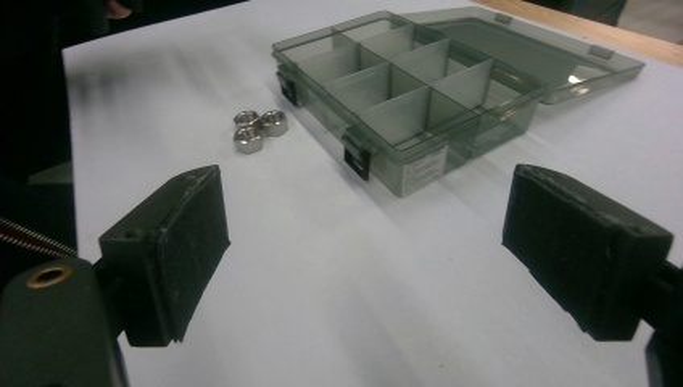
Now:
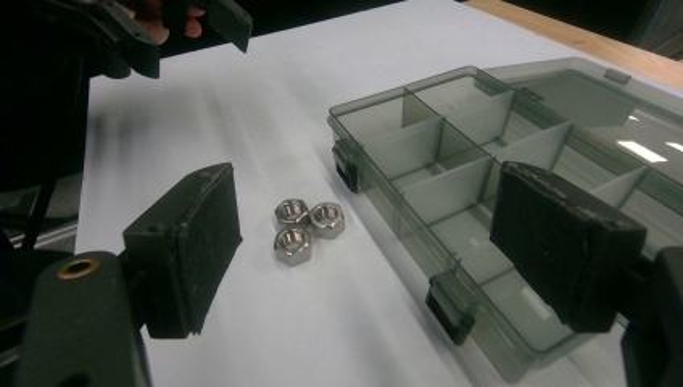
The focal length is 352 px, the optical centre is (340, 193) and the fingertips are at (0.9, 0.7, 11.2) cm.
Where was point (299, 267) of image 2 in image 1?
[254, 154]
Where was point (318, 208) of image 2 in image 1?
[267, 114]
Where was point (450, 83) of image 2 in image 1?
[370, 24]
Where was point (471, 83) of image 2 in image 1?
[387, 25]
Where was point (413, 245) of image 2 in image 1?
[338, 132]
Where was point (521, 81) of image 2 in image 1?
[429, 24]
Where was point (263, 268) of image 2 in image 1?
[226, 157]
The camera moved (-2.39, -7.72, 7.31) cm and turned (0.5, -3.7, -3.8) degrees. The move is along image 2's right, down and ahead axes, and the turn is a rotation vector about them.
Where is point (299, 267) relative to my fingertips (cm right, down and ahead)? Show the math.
Same point in image 1: (254, 154)
Lens distortion: small
Corrected for the turn = (254, 154) rotated by (-0.5, 3.7, 3.8) degrees = (280, 153)
Parallax in y = 153 − 267 = -114 px
Pixels from centre = 153 − 193 = -40 px
Depth = (focal length × move down − pixels from centre × move ahead) / parallax = (352 × (-7.72) − (-40) × 7.31) / (-114) = (-2717.44 − (-292.4)) / (-114) = -2425.04 / (-114) = 21.3 cm
Right of the camera = (x − centre x) × depth / focal length = (299 − 340) × 21.3 / 352 = -2.5 cm
Down from the camera = (y − centre y) × depth / focal length = (267 − 193) × 21.3 / 352 = 4.5 cm
From the fingertips = (right, down, depth) − fingertips = (-2.5, 4.5, 21.3) − (0.9, 0.7, 11.2) = (-3.4, 3.8, 10.1) cm
Between the fingers? no
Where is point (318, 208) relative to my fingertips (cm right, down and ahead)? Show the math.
Same point in image 1: (267, 114)
Lens distortion: small
Corrected for the turn = (267, 114) rotated by (-0.5, 3.7, 3.8) degrees = (296, 114)
Parallax in y = 114 − 208 = -94 px
Pixels from centre = 114 − 193 = -79 px
Depth = (focal length × move down − pixels from centre × move ahead) / parallax = (352 × (-7.72) − (-79) × 7.31) / (-94) = (-2717.44 − (-577.49)) / (-94) = -2139.95 / (-94) = 22.8 cm
Right of the camera = (x − centre x) × depth / focal length = (318 − 340) × 22.8 / 352 = -1.4 cm
Down from the camera = (y − centre y) × depth / focal length = (208 − 193) × 22.8 / 352 = 1.0 cm
From the fingertips = (right, down, depth) − fingertips = (-1.4, 1.0, 22.8) − (0.9, 0.7, 11.2) = (-2.3, 0.3, 11.6) cm
Between the fingers? no
